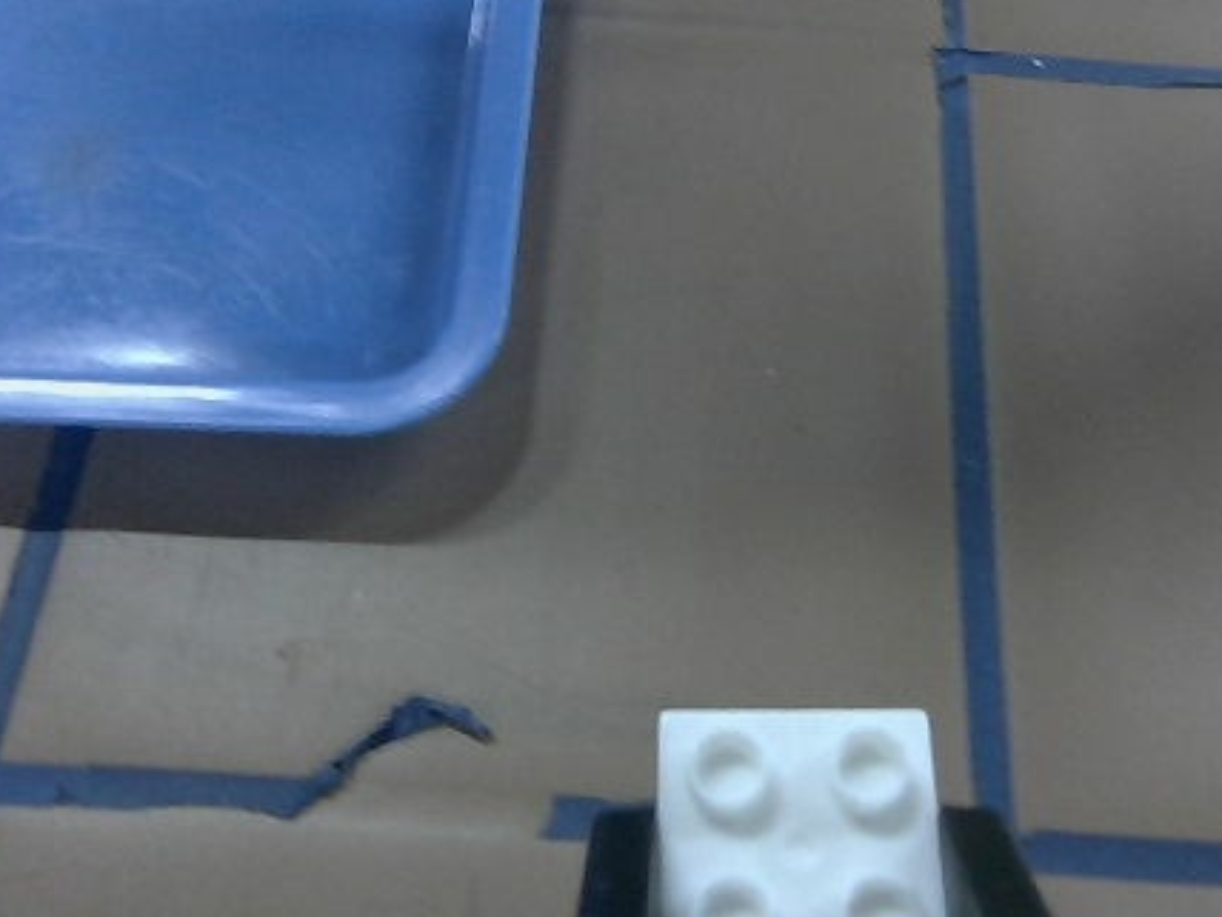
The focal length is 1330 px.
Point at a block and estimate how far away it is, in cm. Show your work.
Pixel: (798, 872)
Edges: (660, 864), (940, 864)
Apparent span = 940 - 660 = 280 px
Physical span ≈ 3.1 cm
Depth = focal length · physical span / apparent span = 1330 · 3.1 / 280 = 14.7 cm
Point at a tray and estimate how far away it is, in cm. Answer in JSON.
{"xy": [189, 184], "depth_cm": 39.0}
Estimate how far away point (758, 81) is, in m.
0.417
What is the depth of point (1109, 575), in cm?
33.9
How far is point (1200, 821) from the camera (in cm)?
31.0
